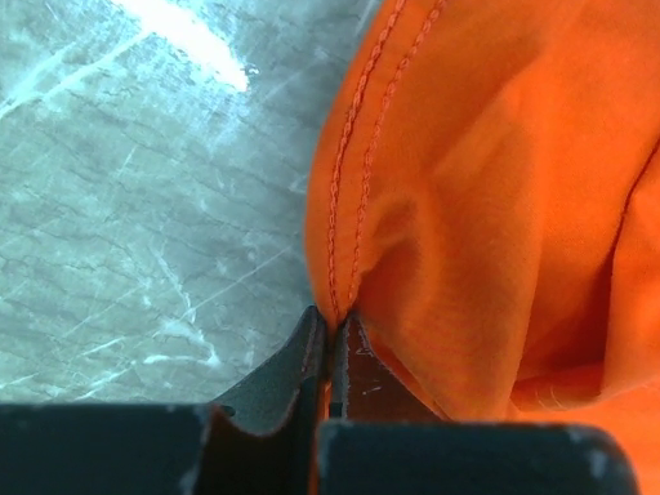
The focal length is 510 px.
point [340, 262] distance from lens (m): 0.138
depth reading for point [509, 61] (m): 0.115
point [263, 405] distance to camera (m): 0.079
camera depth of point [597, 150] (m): 0.126
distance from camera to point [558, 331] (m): 0.153
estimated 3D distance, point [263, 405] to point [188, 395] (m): 0.107
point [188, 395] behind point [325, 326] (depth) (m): 0.049
